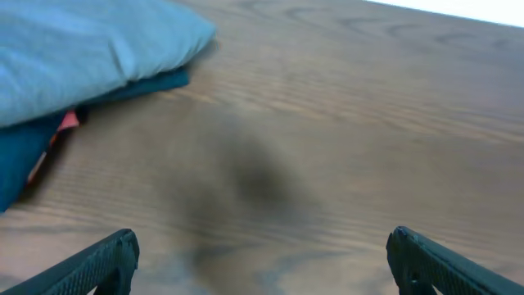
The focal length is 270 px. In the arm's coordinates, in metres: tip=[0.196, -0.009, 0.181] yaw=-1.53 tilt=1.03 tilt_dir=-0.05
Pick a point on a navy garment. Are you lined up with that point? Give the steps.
Navy garment: pixel (24, 147)
Going straight down, the gripper lands at: (232, 287)
Error right in the picture ≈ -0.207 m
Error up in the picture ≈ 0.109 m
Picture right, in the arm's axes = (cos(yaw), sin(yaw)) = (cos(-1.53), sin(-1.53)) = (0.041, -0.999)
Picture up, in the arm's axes = (-sin(yaw), cos(yaw)) = (0.999, 0.041)
Move = error right × picture right + error up × picture up = -0.207 × (0.041, -0.999) + 0.109 × (0.999, 0.041) = (0.100, 0.211) m
Target = tip + move = (0.196, -0.009) + (0.100, 0.211) = (0.296, 0.202) m
Length of the move = √(0.100² + 0.211²) = 0.233 m
Lined up (within 0.02 m)? 0.233 ≥ 0.02, so no
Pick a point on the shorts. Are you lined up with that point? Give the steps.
Shorts: pixel (91, 49)
Going straight down, the gripper lands at: (232, 287)
Error right in the picture ≈ -0.155 m
Error up in the picture ≈ 0.191 m
Picture right, in the arm's axes = (cos(yaw), sin(yaw)) = (cos(-1.53), sin(-1.53)) = (0.041, -0.999)
Picture up, in the arm's axes = (-sin(yaw), cos(yaw)) = (0.999, 0.041)
Move = error right × picture right + error up × picture up = -0.155 × (0.041, -0.999) + 0.191 × (0.999, 0.041) = (0.184, 0.163) m
Target = tip + move = (0.196, -0.009) + (0.184, 0.163) = (0.380, 0.154) m
Length of the move = √(0.184² + 0.163²) = 0.246 m
Lined up (within 0.02 m)? 0.246 ≥ 0.02, so no
